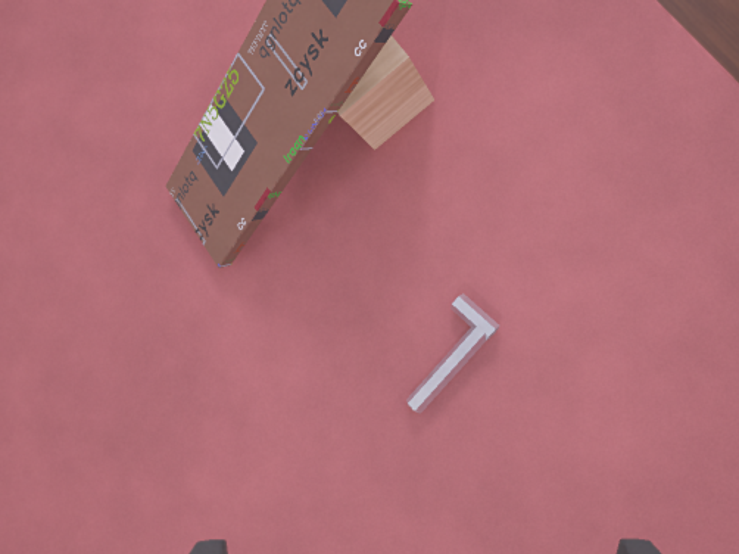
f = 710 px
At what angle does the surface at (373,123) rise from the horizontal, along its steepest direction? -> around 90 degrees
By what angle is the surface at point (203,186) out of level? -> around 29 degrees
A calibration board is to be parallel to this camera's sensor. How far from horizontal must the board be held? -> around 18 degrees
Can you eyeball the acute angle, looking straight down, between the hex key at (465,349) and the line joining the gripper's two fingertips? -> around 47 degrees
